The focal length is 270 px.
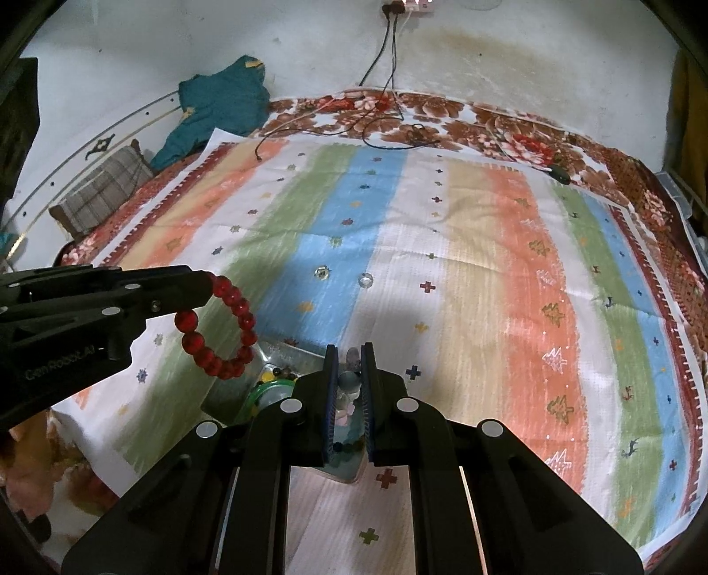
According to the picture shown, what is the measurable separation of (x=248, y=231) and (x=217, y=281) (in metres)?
0.334

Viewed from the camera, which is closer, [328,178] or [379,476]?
[379,476]

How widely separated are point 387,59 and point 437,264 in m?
0.842

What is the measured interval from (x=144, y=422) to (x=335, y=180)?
1.750 feet

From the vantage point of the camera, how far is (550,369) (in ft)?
0.839

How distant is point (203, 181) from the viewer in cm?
59.5

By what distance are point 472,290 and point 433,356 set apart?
0.361 feet

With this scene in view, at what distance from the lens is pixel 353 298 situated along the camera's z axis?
339mm

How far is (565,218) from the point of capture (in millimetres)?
437

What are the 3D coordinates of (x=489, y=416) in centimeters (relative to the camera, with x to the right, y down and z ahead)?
(13.9, 13.0, 23.1)

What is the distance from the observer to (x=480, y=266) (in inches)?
14.04

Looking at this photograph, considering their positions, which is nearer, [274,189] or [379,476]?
[379,476]

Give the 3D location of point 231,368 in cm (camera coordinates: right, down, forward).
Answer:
(-7.6, 4.9, 15.3)

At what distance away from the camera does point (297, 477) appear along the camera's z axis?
20.2 cm

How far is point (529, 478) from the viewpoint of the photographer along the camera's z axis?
4.6 cm

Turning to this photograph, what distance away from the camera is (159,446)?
8.13 inches

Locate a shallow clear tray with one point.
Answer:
[235, 394]

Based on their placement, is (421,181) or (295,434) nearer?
(295,434)
